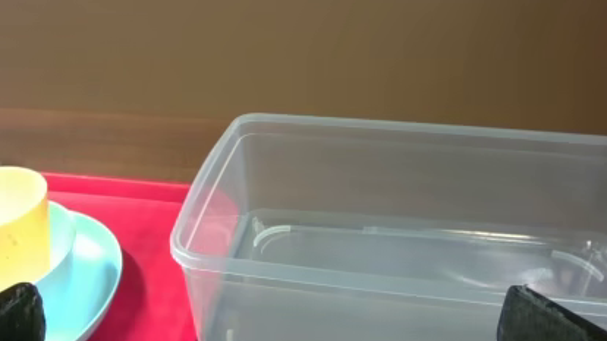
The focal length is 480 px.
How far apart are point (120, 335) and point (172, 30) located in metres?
0.39

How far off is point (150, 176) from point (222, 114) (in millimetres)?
165

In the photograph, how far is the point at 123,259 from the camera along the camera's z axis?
14.88 inches

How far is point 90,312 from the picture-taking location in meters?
0.31

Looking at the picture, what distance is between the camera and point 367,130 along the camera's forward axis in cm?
37.9

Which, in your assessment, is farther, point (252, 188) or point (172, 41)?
point (172, 41)

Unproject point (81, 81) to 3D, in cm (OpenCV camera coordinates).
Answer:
(-30.0, -12.0, 61.4)

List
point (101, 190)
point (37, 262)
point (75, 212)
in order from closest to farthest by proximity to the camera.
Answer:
point (37, 262) < point (75, 212) < point (101, 190)

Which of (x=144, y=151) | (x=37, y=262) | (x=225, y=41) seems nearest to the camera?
(x=37, y=262)

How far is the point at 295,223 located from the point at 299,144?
7.4 cm

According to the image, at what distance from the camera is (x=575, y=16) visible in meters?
0.54

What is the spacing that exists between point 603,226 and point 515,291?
1.172 ft

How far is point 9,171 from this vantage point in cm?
30.8

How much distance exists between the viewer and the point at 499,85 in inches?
23.21

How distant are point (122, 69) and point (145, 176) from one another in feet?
0.63

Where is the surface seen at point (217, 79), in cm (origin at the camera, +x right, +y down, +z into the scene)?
(-11.2, -11.8, 60.4)

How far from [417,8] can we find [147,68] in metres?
0.34

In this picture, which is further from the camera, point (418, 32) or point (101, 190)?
point (418, 32)

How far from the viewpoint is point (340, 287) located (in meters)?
0.23

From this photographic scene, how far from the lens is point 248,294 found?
9.46 inches

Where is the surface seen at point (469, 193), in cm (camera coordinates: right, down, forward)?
(13.4, 1.8, 39.8)

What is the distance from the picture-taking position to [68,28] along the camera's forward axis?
58.1 cm

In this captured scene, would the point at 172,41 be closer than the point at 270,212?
No
